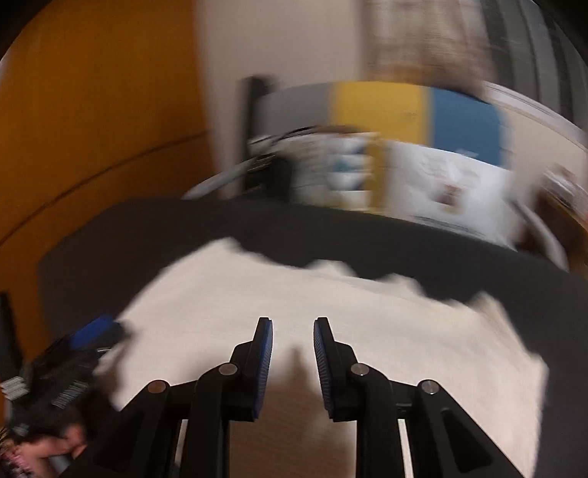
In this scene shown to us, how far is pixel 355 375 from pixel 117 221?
819 millimetres

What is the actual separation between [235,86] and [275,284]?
1433 millimetres

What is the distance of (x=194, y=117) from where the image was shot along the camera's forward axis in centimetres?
129.6

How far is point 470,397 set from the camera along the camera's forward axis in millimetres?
107

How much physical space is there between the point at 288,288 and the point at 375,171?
757 millimetres

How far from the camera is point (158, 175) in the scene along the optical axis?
45.38 inches

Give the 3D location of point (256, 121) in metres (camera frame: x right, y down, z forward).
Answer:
(-0.179, -0.582, 1.057)

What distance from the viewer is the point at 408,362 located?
0.15 meters

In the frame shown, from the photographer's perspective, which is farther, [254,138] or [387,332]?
[254,138]

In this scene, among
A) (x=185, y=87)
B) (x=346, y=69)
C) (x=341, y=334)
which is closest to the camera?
(x=341, y=334)

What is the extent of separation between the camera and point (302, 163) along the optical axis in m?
0.88

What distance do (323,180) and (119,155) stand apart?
993mm

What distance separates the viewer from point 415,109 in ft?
2.45

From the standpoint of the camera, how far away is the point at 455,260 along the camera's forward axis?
12.24 inches

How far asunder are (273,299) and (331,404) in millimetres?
173

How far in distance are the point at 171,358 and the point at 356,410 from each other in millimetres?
177

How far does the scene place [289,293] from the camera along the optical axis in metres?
0.24

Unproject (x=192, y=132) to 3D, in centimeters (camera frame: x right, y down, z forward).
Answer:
(-64.5, -69.9, 132.0)

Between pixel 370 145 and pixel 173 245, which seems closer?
pixel 173 245

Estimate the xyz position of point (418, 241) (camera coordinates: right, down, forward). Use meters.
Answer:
(0.208, 0.000, 0.358)

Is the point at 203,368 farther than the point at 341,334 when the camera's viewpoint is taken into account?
No

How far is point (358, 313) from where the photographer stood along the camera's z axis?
211 millimetres

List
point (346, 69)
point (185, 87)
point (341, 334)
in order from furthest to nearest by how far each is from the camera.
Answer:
point (185, 87) → point (346, 69) → point (341, 334)
